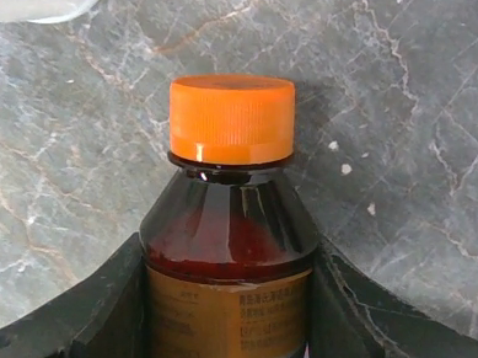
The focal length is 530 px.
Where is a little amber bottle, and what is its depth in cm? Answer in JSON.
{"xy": [229, 235], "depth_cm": 11.4}
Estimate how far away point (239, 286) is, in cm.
11.2
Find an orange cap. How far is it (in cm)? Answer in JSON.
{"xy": [232, 110], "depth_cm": 11.1}
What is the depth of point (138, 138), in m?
0.159
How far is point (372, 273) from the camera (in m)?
0.154
